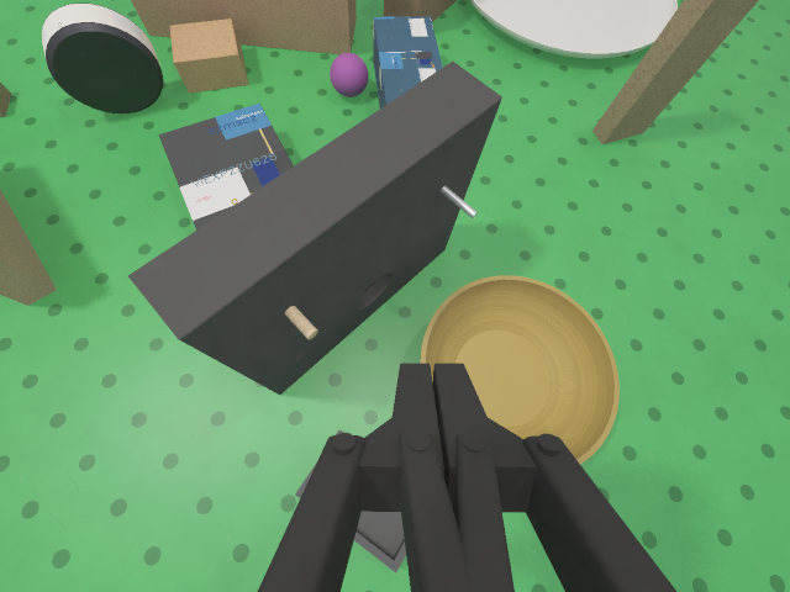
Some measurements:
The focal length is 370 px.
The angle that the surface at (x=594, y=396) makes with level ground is 60°.
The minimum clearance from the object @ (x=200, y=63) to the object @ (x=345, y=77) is 89 mm.
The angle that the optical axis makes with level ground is 68°.
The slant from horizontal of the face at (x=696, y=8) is 90°.
